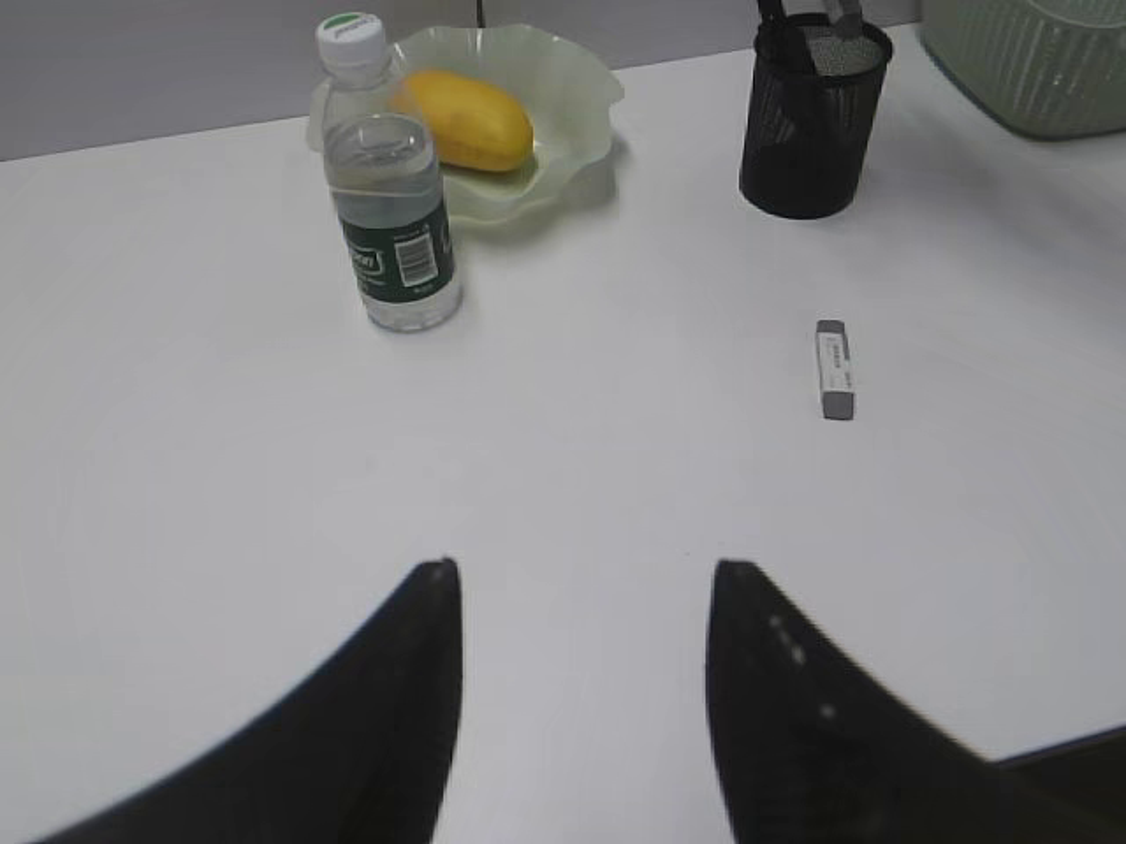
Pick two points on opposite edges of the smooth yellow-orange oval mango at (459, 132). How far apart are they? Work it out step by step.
Physical size ≈ 5.9 cm
Endpoints: (451, 162), (475, 79)
Size in the image = sqrt((475 - 451)^2 + (162 - 79)^2) = 86 px
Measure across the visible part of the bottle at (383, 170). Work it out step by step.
Physical size ≈ 5.5 cm
Endpoints: (328, 182), (437, 160)
Size in the image = sqrt((437 - 328)^2 + (182 - 160)^2) = 111 px
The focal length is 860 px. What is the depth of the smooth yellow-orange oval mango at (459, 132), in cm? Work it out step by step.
Depth = focal length * physical size / size in the image = 860 * 5.9 / 86 = 59.0 cm
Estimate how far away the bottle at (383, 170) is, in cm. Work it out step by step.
Depth = focal length * physical size / size in the image = 860 * 5.5 / 111 = 42.6 cm
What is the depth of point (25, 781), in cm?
34.1
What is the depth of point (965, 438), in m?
0.442
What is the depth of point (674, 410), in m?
0.461
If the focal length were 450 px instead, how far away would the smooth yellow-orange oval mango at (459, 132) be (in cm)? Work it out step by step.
Depth = focal length * physical size / size in the image = 450 * 5.9 / 86 = 30.9 cm
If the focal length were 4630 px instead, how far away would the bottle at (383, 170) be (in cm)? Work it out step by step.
Depth = focal length * physical size / size in the image = 4630 * 5.5 / 111 = 229.4 cm
